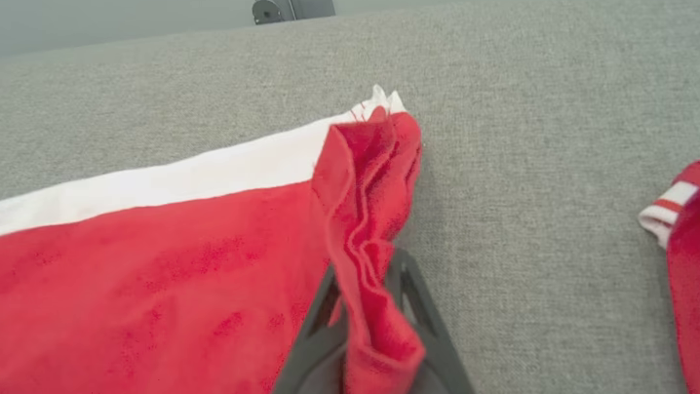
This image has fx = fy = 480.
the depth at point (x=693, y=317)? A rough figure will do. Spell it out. thirteen centimetres
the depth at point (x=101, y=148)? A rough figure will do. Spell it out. twenty-four centimetres
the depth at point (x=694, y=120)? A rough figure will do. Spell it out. nineteen centimetres
